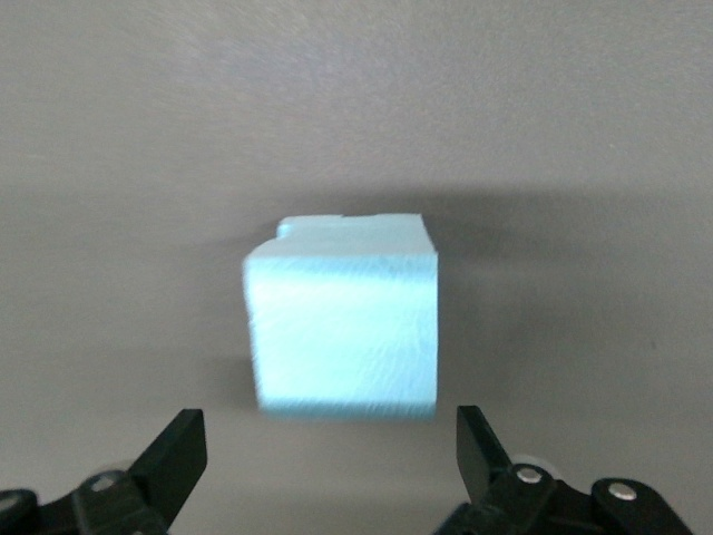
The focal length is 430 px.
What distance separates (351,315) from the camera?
126 mm

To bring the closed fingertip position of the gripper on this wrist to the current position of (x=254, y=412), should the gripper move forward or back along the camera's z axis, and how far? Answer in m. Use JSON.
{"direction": "forward", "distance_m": 0.050}

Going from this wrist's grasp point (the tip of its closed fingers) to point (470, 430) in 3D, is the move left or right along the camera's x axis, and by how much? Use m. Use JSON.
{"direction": "right", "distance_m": 0.044}

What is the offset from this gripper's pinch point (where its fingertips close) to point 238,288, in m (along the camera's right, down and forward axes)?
(-0.044, -0.055, 0.030)

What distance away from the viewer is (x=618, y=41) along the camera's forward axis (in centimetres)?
15.9

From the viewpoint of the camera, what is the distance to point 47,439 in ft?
0.733

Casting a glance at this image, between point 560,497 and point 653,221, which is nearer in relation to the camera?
point 560,497

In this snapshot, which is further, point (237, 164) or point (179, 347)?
point (179, 347)

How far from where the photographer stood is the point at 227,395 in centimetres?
21.1

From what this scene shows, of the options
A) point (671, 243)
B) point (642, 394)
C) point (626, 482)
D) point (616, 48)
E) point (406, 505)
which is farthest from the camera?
point (406, 505)

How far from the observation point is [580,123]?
0.168 metres

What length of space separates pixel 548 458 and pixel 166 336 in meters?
0.198

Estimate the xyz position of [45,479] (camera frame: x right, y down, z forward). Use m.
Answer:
(-0.170, 0.112, 0.231)

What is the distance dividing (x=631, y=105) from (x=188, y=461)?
204 millimetres

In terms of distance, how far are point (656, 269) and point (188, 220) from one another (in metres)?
0.203

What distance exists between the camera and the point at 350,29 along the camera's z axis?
161 mm

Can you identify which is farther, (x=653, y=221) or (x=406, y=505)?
(x=406, y=505)

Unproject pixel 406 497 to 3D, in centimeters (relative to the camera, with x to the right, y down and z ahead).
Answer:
(2.4, 11.9, 22.7)

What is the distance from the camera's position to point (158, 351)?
0.205 metres

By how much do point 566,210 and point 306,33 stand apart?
0.125 meters

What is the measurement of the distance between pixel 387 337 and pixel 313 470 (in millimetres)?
132

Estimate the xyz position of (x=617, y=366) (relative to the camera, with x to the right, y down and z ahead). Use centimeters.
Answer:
(12.0, 4.4, 20.0)

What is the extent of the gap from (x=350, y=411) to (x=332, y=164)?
97 mm

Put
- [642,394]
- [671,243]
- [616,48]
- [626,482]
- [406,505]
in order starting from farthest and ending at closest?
[406,505] > [642,394] > [671,243] > [616,48] > [626,482]

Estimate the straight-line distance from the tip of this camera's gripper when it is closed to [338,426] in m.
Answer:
0.053

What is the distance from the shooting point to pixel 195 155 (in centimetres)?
17.7

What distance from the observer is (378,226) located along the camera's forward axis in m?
0.164
